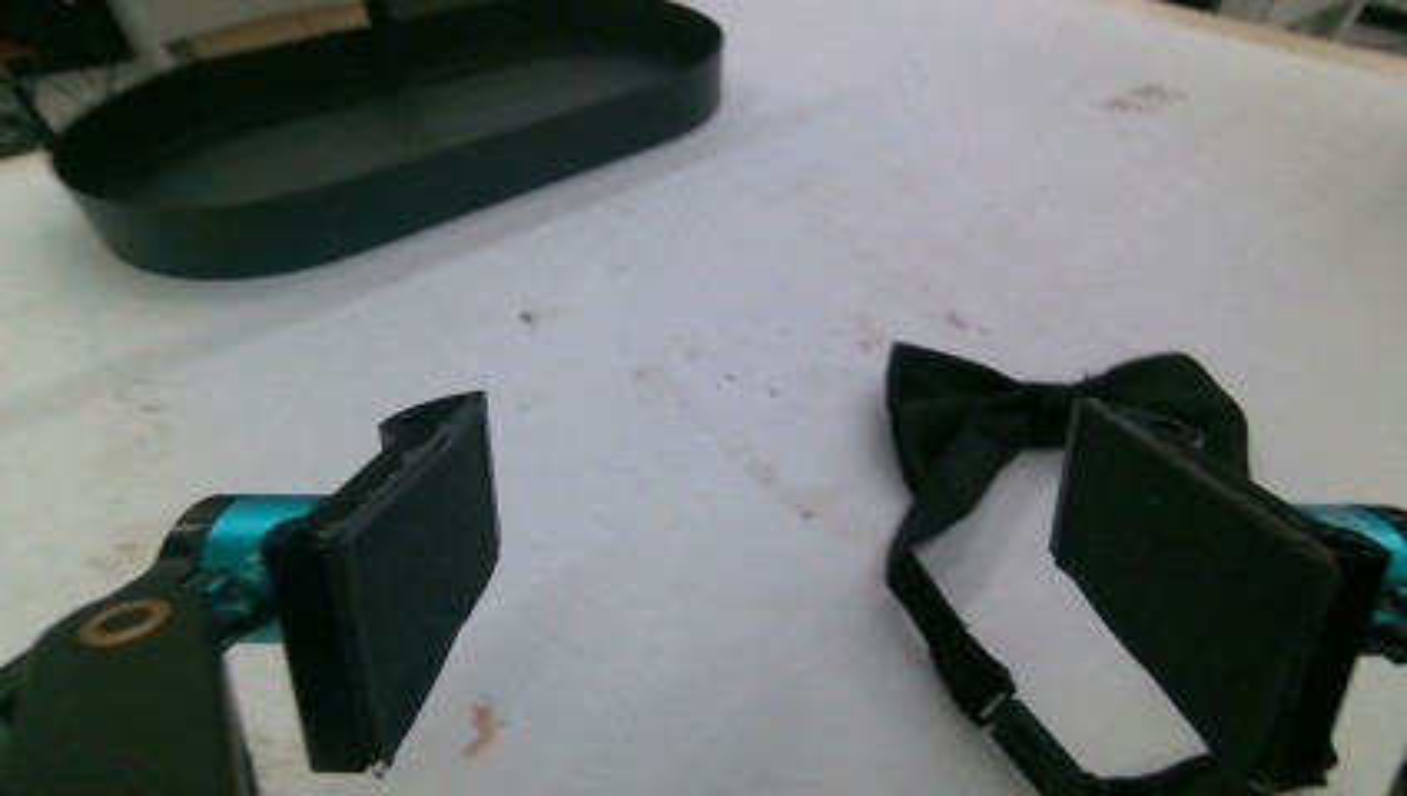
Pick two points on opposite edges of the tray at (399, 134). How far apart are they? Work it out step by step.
Real span ≈ 26.3 cm
Edges: (77, 202), (723, 65)
Span in the image = √((723 − 77)² + (202 − 65)²) = 660 px
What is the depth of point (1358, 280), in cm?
26.2
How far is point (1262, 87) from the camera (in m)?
0.391
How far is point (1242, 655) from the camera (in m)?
0.069
